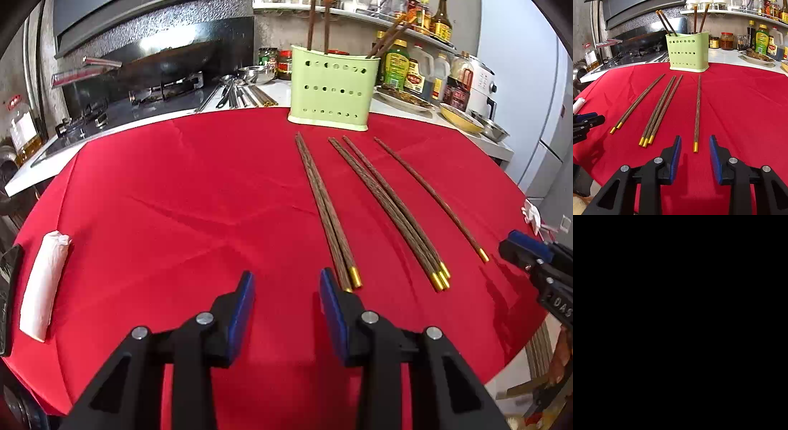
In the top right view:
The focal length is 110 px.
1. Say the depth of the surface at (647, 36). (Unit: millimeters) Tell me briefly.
The distance from the camera to the surface at (647, 36) is 563 millimeters.
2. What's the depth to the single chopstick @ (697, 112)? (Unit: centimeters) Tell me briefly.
From where the picture was taken, the single chopstick @ (697, 112) is about 21.1 centimeters away.
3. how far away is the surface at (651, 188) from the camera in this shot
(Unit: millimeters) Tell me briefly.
Seen from the camera, the surface at (651, 188) lies at a depth of 51 millimeters.
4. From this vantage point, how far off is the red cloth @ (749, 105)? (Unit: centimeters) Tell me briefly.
The z-distance from the camera to the red cloth @ (749, 105) is 21.3 centimeters.
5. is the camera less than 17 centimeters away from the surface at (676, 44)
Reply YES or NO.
NO
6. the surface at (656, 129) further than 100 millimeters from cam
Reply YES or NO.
YES
